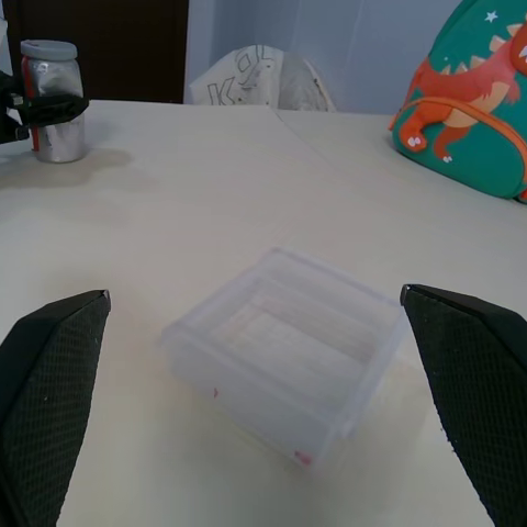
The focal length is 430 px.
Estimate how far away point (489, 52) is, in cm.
52.5
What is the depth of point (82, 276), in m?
0.30
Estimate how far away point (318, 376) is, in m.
0.25
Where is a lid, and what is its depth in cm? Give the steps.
Pixel: (47, 49)
Edge pixels: (21, 49), (76, 49)
Apparent size = 76 - 21 = 55 px
Actual size ≈ 4.8 cm
Depth = focal length · actual size / apparent size = 430 · 4.8 / 55 = 37.5 cm
